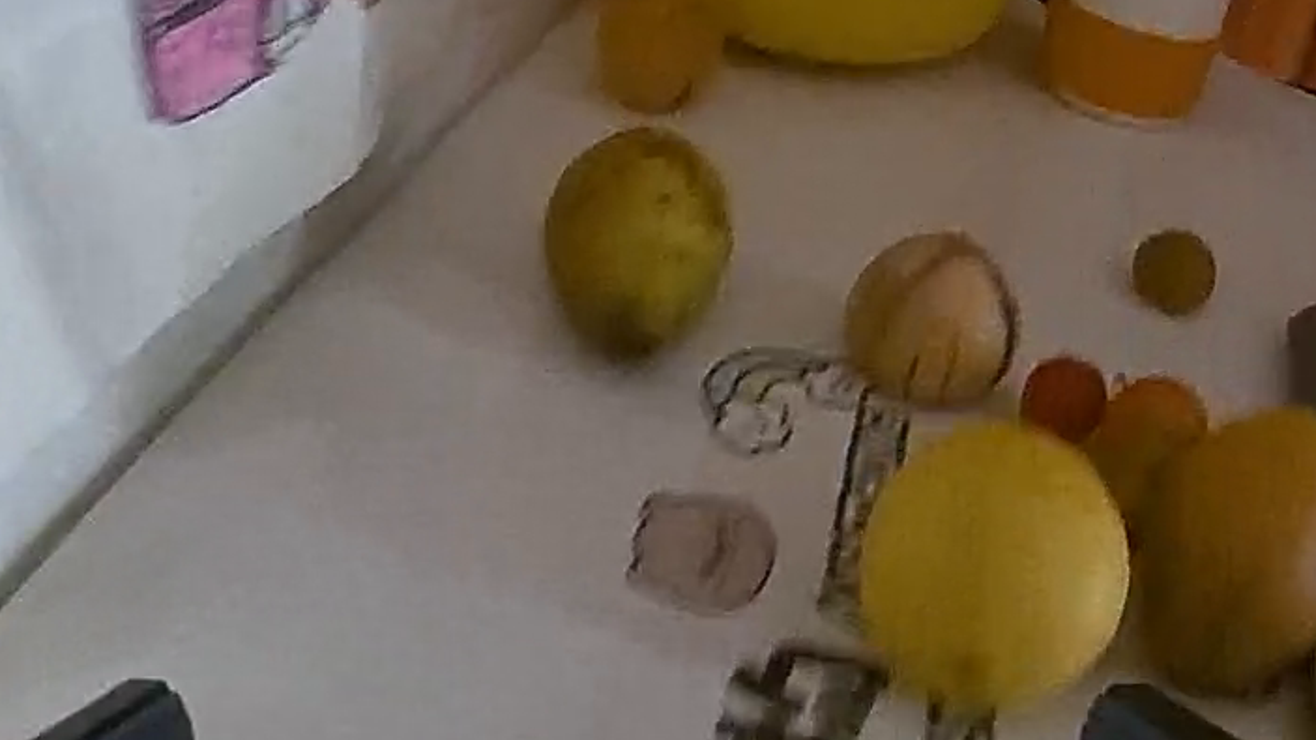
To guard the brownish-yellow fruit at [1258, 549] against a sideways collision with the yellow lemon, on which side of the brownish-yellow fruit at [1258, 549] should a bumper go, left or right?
left

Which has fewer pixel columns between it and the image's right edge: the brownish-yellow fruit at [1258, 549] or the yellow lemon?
the brownish-yellow fruit

